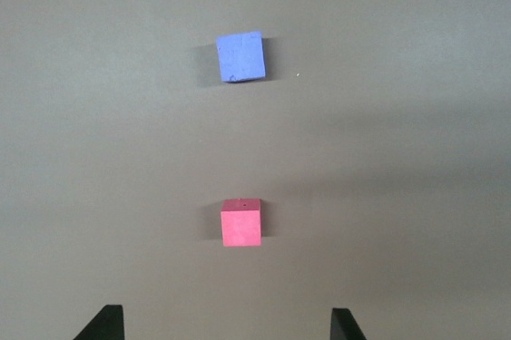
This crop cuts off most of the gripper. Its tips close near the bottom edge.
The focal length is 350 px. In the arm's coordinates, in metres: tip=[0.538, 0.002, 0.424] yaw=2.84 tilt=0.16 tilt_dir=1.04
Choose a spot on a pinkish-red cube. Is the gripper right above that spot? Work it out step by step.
Pinkish-red cube: pixel (240, 213)
Where the gripper would land: (252, 169)
Gap right in the picture ≈ -0.019 m
Gap up in the picture ≈ -0.058 m
Picture right, in the arm's axes = (cos(yaw), sin(yaw)) = (cos(2.84), sin(2.84)) = (-0.955, 0.297)
Picture up, in the arm's axes = (-sin(yaw), cos(yaw)) = (-0.297, -0.955)
Move = gap right × picture right + gap up × picture up = -0.019 × (-0.955, 0.297) + (-0.058) × (-0.297, -0.955) = (0.035, 0.050) m
Target = tip + move = (0.538, 0.002) + (0.035, 0.050) = (0.573, 0.052) m
Distance to move = √(0.035² + 0.050²) = 0.061 m
Lined up (within 0.02 m)? 0.061 ≥ 0.02, so no
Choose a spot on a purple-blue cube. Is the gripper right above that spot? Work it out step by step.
Purple-blue cube: pixel (241, 63)
Where the gripper would land: (252, 169)
Gap right in the picture ≈ -0.009 m
Gap up in the picture ≈ 0.158 m
Picture right, in the arm's axes = (cos(yaw), sin(yaw)) = (cos(2.84), sin(2.84)) = (-0.955, 0.297)
Picture up, in the arm's axes = (-sin(yaw), cos(yaw)) = (-0.297, -0.955)
Move = gap right × picture right + gap up × picture up = -0.009 × (-0.955, 0.297) + 0.158 × (-0.297, -0.955) = (-0.038, -0.154) m
Target = tip + move = (0.538, 0.002) + (-0.038, -0.154) = (0.500, -0.152) m
Distance to move = √((-0.038)² + (-0.154)²) = 0.159 m
Lined up (within 0.02 m)? 0.159 ≥ 0.02, so no
